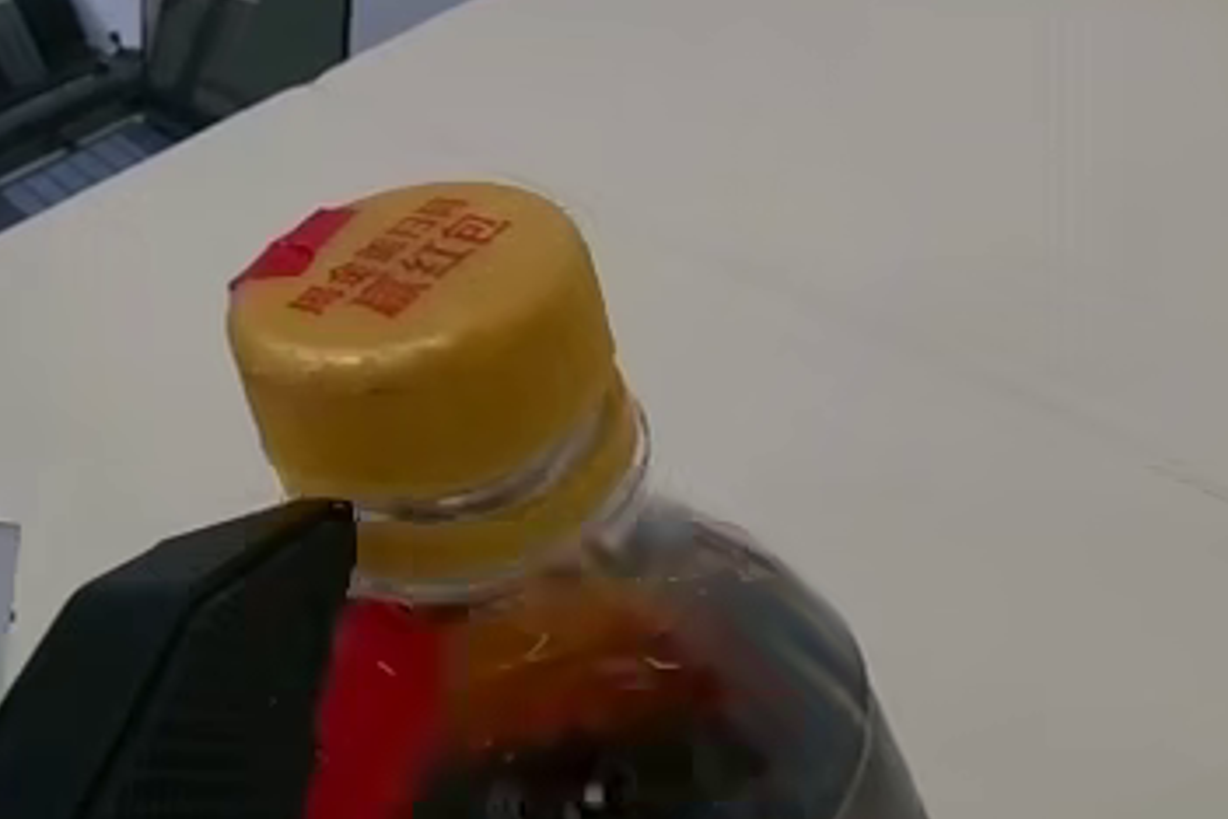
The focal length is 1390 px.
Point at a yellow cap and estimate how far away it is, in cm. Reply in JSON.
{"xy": [425, 348], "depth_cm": 9.8}
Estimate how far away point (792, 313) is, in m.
0.39
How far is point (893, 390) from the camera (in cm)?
35.0
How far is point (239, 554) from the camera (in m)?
0.08
